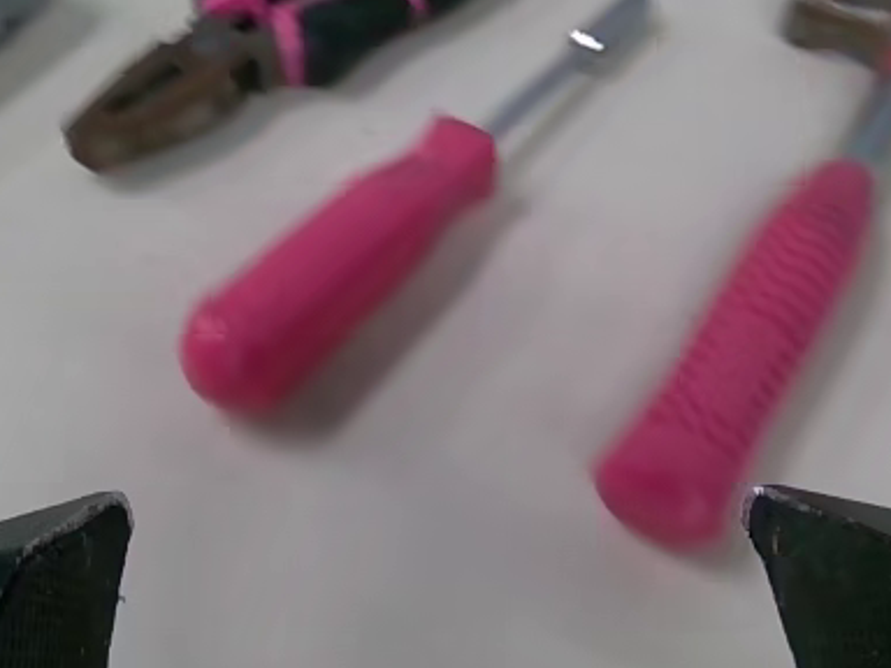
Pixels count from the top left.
Prompt: depth from camera for the screwdriver handle near (274, 323)
[1] 6.5 inches
[2] 19.6 inches
[3] 3.8 inches
[4] 11.3 inches
Response: 1

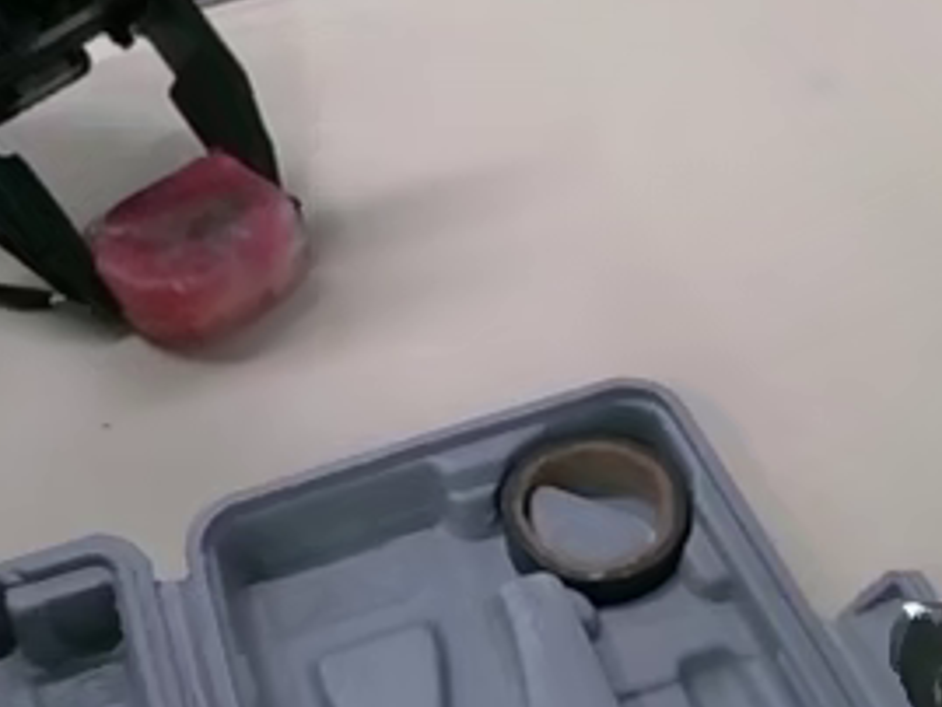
Prompt: depth from camera for the black tape roll
[1] 7.6 inches
[2] 12.8 inches
Response: 2

